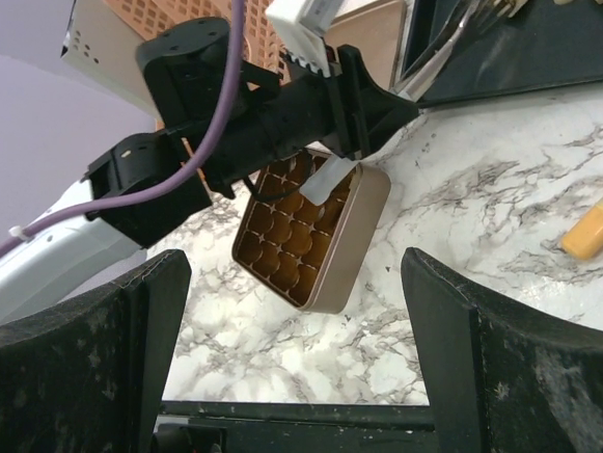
Operator: If the gripper must move away from the yellow tube at 600,224, should it shift left or right in this view?
1. left
2. right
Robot: 1
Operator: Pushing the black tray at 581,42 leftward: does that bring it nearer the image centre?
1. yes
2. no
Robot: 1
